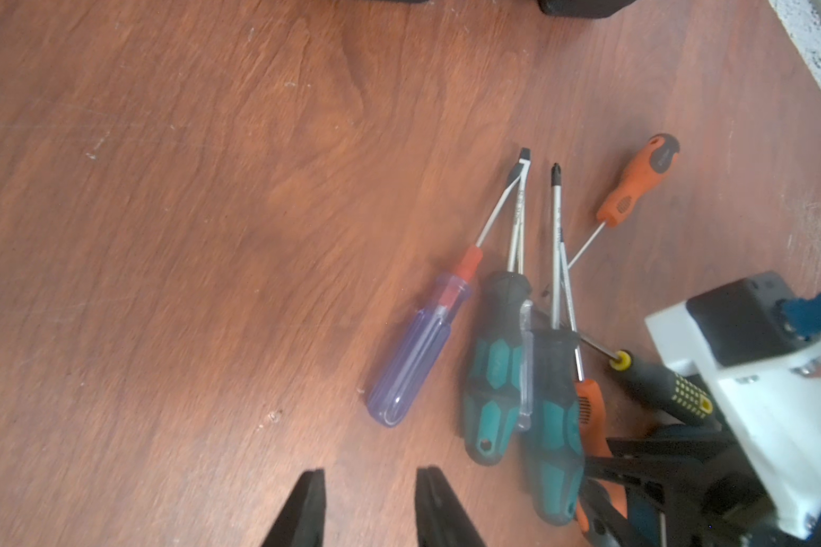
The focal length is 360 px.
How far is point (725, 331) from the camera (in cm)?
16.2
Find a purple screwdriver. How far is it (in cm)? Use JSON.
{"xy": [415, 353], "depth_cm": 18.9}
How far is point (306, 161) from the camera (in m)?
0.183
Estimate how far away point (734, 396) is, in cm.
15.6
